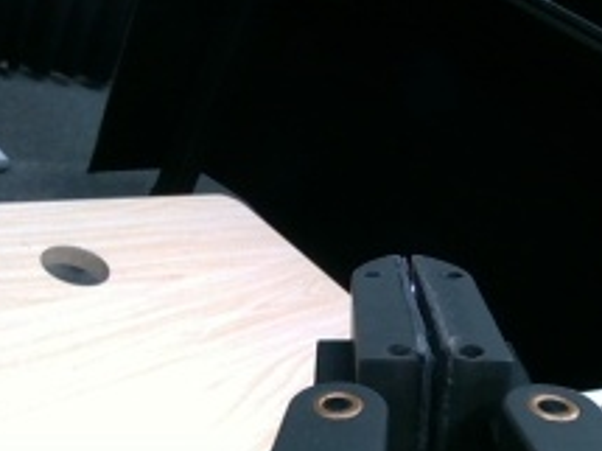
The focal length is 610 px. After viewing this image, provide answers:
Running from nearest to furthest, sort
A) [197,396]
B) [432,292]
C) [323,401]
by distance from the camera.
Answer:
[323,401], [432,292], [197,396]

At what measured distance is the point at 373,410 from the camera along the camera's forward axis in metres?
0.067

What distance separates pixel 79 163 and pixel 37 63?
2.169ft

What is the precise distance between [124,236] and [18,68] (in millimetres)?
2207

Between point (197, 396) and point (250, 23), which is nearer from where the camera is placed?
point (197, 396)

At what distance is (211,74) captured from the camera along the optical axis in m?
1.678

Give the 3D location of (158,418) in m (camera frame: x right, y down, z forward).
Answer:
(-0.088, 0.120, 0.377)

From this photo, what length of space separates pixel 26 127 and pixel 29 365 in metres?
1.956

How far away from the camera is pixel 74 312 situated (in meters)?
0.428

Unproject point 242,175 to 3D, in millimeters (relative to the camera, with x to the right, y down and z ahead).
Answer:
(-167, -144, 1819)

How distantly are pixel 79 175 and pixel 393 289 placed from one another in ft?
6.750

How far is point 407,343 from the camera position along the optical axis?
8.1 centimetres

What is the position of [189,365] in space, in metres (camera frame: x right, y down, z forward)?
(-0.078, 0.099, 0.431)

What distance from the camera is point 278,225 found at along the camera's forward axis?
5.715 feet

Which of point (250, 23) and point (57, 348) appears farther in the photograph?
point (250, 23)

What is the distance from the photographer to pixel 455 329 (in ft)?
0.268

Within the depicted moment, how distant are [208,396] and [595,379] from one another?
1072 millimetres

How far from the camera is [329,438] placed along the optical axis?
2.47 inches

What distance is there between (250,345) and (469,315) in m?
0.408

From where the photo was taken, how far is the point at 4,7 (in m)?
2.287

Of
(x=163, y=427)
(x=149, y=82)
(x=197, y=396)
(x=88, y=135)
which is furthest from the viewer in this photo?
(x=88, y=135)

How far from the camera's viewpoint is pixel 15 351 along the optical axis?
37.7 cm

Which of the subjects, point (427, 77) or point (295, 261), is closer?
point (295, 261)
